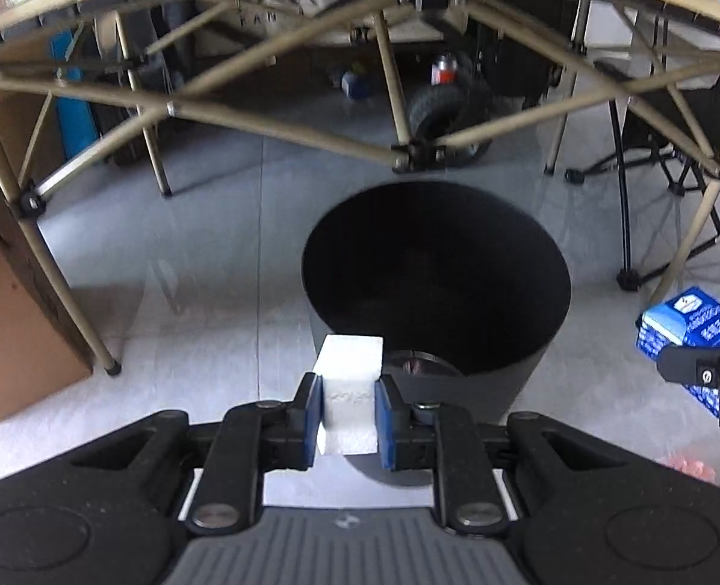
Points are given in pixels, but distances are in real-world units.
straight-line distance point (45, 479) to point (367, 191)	37 centimeters
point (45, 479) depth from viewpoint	6 centimeters
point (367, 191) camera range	40 centimeters
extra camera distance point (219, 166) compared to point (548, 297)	57 centimeters
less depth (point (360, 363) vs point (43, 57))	Point (360, 363)
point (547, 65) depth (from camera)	93 centimeters
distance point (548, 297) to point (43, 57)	103 centimeters
